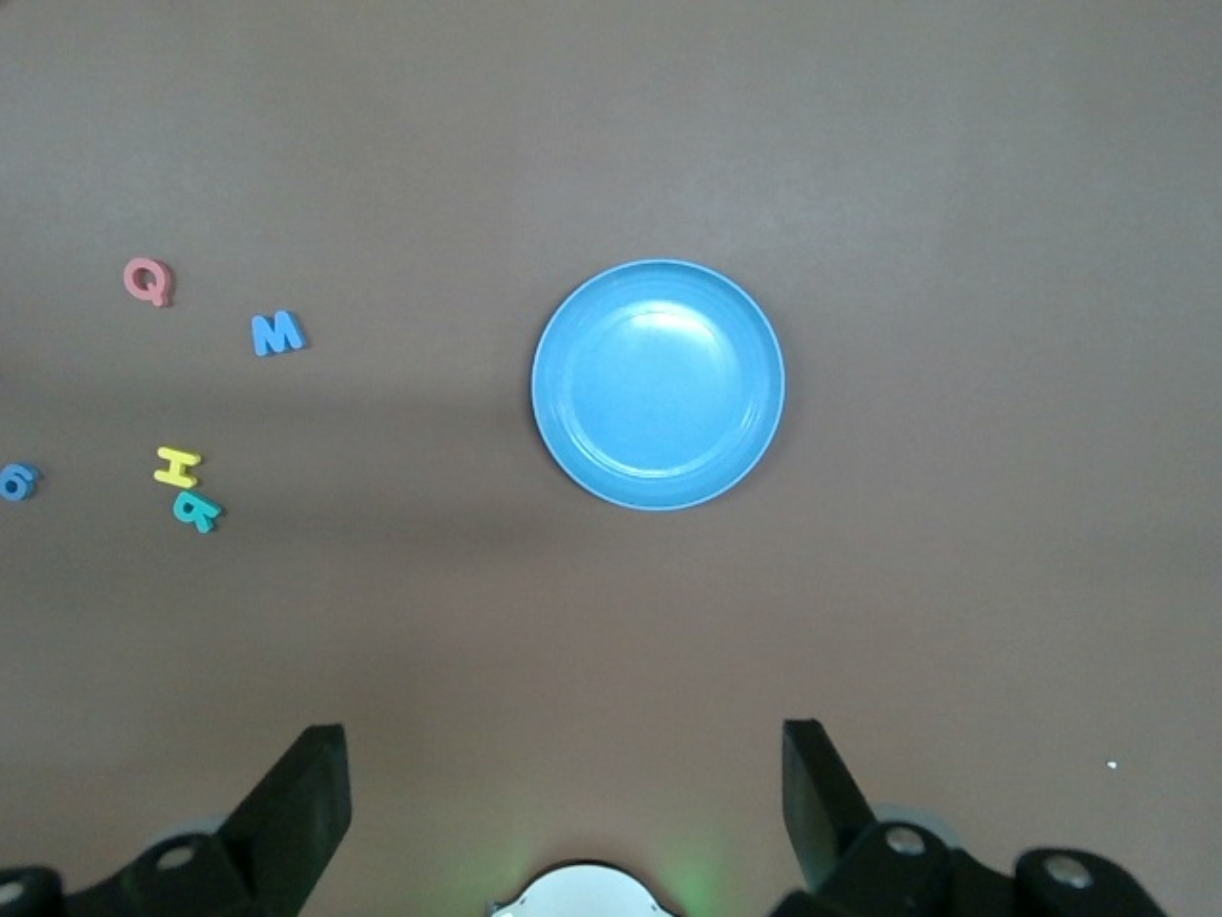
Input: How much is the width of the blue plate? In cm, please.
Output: Roughly 19.5 cm
